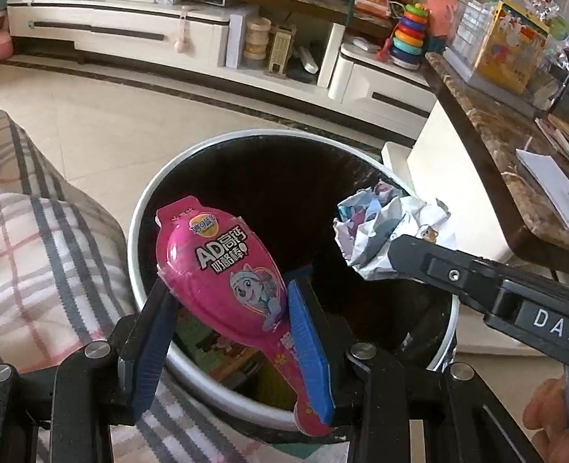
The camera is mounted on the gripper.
Of point (x=321, y=394) and the wrapper @ (x=379, y=224), the one farther from the camera is the wrapper @ (x=379, y=224).
The camera's distance to the round white trash bin @ (x=157, y=191) comes out to 190 millimetres.
Along the camera's viewing axis, the TV stand @ (x=191, y=30) is 1051 millimetres out.
The camera's distance to the pink snack packet @ (x=224, y=263) comes out to 116 millimetres.
The extra depth of point (x=396, y=54) over point (x=249, y=131) is 795 millimetres.
